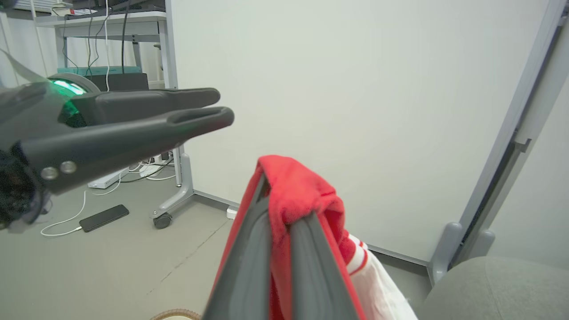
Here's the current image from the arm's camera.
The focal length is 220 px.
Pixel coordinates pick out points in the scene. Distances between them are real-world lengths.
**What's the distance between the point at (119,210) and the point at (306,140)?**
about 33.2 inches

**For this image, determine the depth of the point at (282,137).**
about 27.6 inches

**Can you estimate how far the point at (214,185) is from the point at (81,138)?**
about 33.5 inches

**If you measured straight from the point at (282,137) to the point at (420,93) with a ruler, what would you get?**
about 15.3 inches

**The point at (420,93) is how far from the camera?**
about 20.4 inches

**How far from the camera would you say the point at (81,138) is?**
about 3.1 inches

